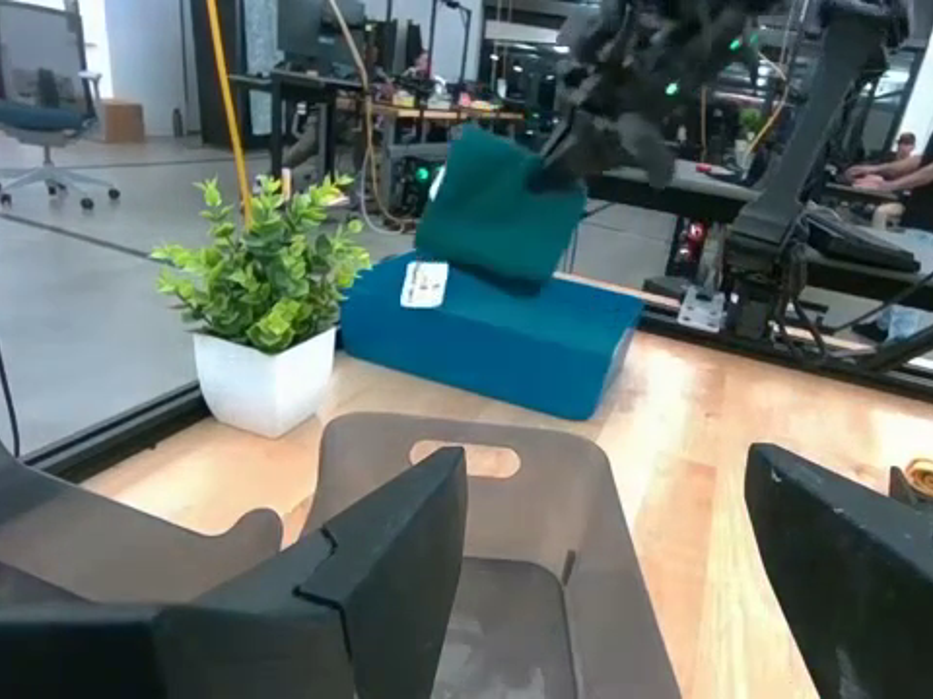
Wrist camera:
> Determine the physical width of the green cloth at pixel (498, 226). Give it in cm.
12.5
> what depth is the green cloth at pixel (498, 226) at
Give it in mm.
574
